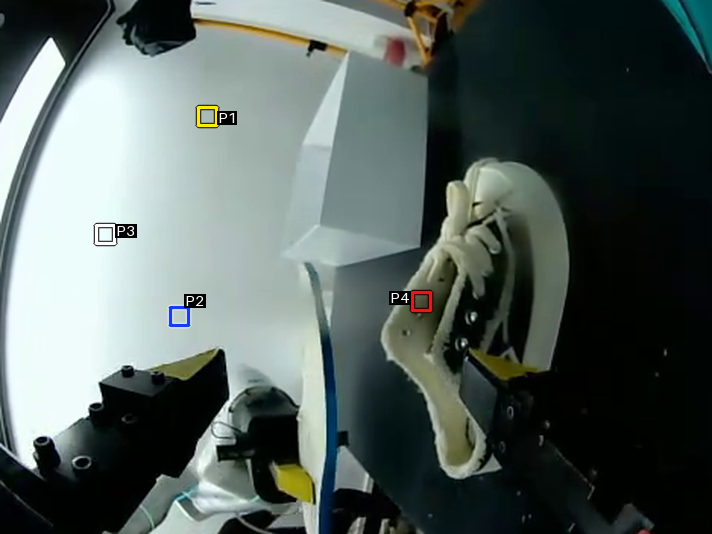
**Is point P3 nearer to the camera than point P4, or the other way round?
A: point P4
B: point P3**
A

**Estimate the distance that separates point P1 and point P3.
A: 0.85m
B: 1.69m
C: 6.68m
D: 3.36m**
A

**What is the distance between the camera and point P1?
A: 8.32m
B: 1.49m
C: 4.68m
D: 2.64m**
B

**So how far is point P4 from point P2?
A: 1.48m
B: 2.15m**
A

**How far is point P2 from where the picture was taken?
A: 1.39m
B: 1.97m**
A

